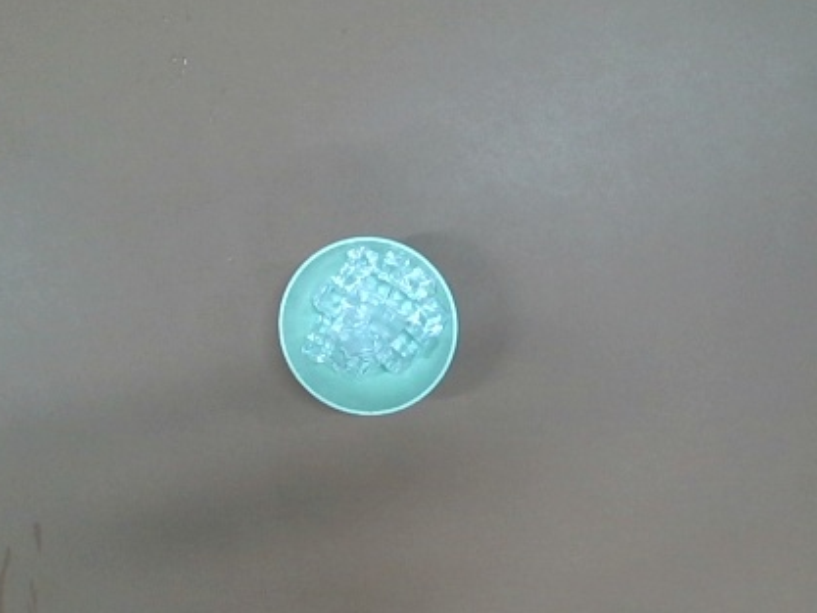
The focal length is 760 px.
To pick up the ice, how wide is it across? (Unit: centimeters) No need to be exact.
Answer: Roughly 10 cm.
